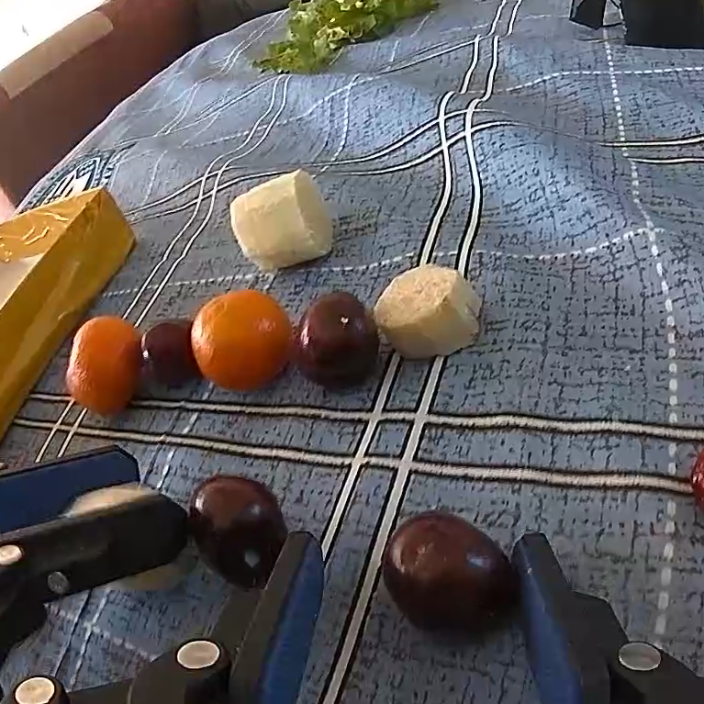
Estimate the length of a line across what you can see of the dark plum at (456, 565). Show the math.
Real span ≈ 2.4 cm
Opposite edges: (424, 630), (476, 526)
Apparent span = √((476 − 424)² + (630 − 526)²) = 116 px
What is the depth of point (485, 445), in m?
0.15
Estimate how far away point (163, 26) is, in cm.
136.7
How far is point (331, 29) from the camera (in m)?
0.41
